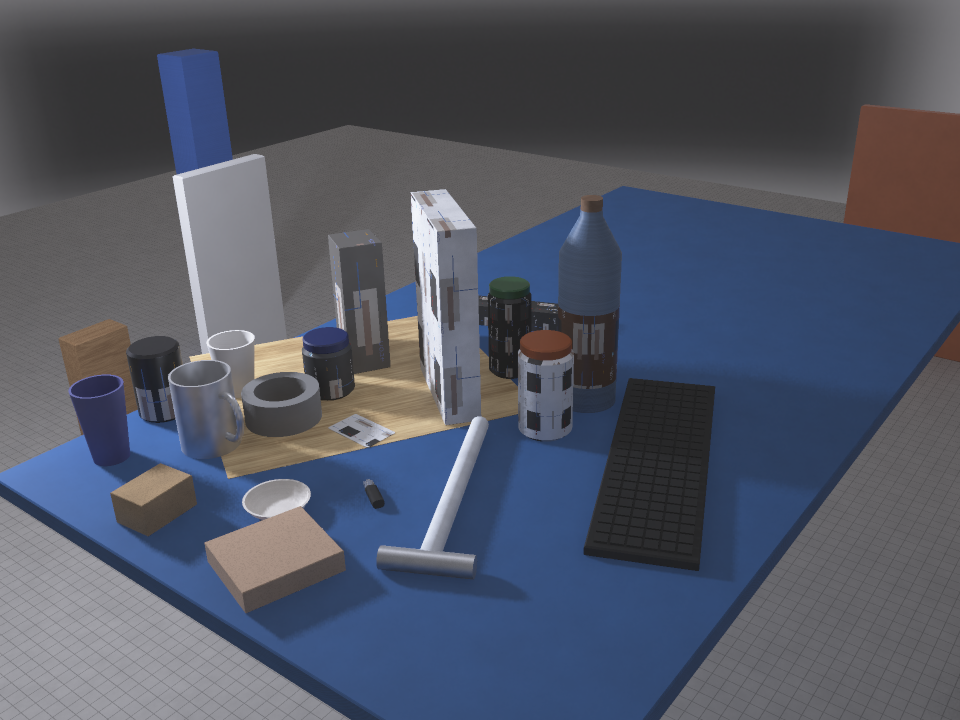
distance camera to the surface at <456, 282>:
1.3 metres.
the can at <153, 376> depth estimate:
1.4 metres.
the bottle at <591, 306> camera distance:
1.3 metres.
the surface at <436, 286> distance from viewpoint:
1.3 metres.
